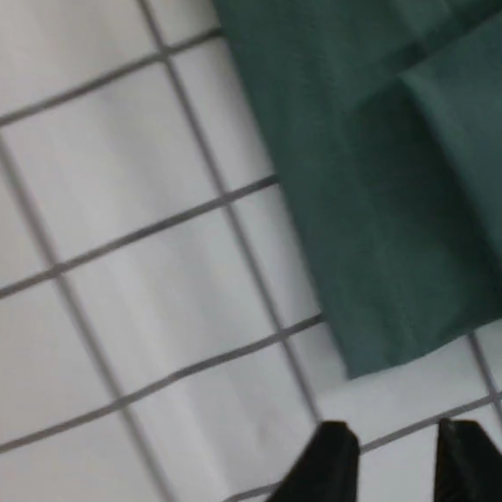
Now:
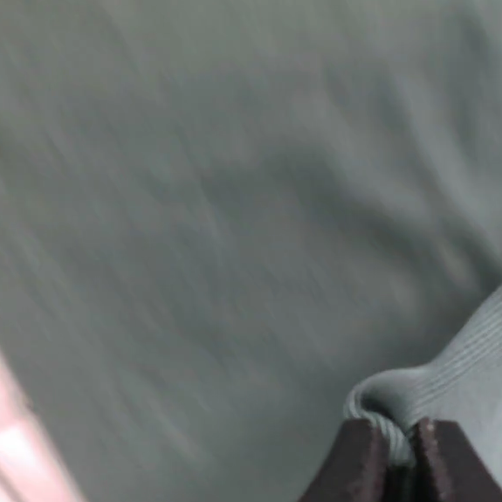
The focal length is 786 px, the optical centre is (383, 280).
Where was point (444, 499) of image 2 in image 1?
on the gripper
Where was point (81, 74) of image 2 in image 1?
out of view
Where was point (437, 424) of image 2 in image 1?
on the gripper
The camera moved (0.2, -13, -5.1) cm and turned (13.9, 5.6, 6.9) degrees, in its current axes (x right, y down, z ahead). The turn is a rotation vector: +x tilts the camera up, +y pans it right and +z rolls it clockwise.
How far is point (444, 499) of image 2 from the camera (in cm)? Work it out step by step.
In image 1: it moves with the camera, so can't triangulate
Depth ≈ 9.1 cm
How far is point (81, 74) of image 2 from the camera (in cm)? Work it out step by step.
In image 1: out of view, so can't triangulate
Depth ≈ 25.1 cm
